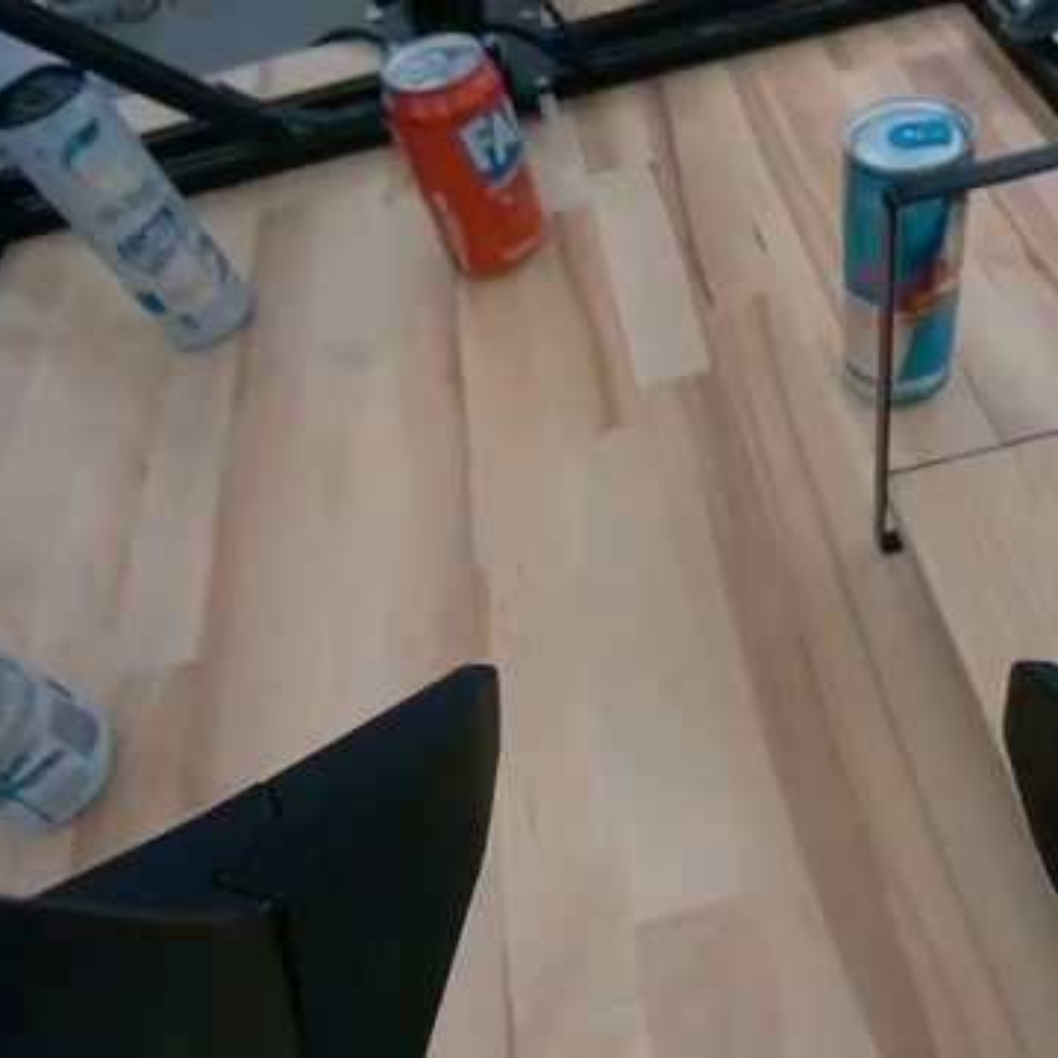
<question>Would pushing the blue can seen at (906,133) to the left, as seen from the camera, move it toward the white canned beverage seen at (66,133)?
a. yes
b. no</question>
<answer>a</answer>
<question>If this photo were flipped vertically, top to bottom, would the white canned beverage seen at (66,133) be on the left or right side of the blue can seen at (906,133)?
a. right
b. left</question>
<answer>b</answer>
